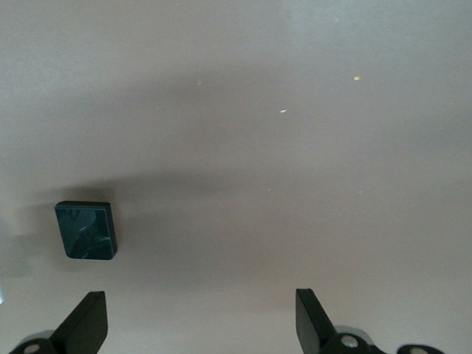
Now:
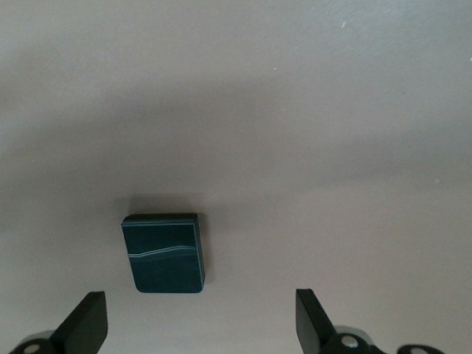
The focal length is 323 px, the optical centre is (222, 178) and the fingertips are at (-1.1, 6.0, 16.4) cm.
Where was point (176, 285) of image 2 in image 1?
[94, 253]
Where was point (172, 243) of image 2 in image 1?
[91, 223]
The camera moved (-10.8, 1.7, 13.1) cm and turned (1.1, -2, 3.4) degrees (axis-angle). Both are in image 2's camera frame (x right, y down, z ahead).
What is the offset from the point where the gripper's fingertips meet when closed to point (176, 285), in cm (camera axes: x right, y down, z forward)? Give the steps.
Same point in image 1: (94, 253)
Lens distortion: small
With the camera's turn undone = (94, 253) rotated by (-1.1, 2, -3.4) degrees = (111, 266)
Parallax in x = 111 - 176 = -65 px
Pixels from centre = 111 - 222 = -111 px
Depth = (focal length × move right - pixels from centre × move ahead) / parallax = (323 × (-10.8) - (-111) × 13.1) / (-65) = (-3488.4 - (-1454.1)) / (-65) = -2034.3 / (-65) = 31.3 cm
Right of the camera = (x - centre x) × depth / focal length = (176 - 222) × 31.3 / 323 = -4.5 cm
Down from the camera = (y - centre y) × depth / focal length = (285 - 178) × 31.3 / 323 = 10.4 cm
Offset = (right, down, depth) - fingertips = (-4.5, 10.4, 31.3) - (-1.1, 6.0, 16.4) = (-3.4, 4.4, 14.9) cm
If I closed now, would that point be between the fingertips? no
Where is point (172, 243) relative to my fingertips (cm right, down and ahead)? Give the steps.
Same point in image 1: (91, 223)
Lens distortion: small
With the camera's turn undone = (91, 223) rotated by (-1.1, 2, -3.4) degrees = (107, 236)
Parallax in x = 107 - 172 = -65 px
Pixels from centre = 107 - 222 = -115 px
Depth = (focal length × move right - pixels from centre × move ahead) / parallax = (323 × (-10.8) - (-115) × 13.1) / (-65) = (-3488.4 - (-1506.5)) / (-65) = -1981.9 / (-65) = 30.5 cm
Right of the camera = (x - centre x) × depth / focal length = (172 - 222) × 30.5 / 323 = -4.7 cm
Down from the camera = (y - centre y) × depth / focal length = (243 - 178) × 30.5 / 323 = 6.1 cm
Offset = (right, down, depth) - fingertips = (-4.7, 6.1, 30.5) - (-1.1, 6.0, 16.4) = (-3.6, 0.1, 14.1) cm
If I closed now, would that point be between the fingertips? no
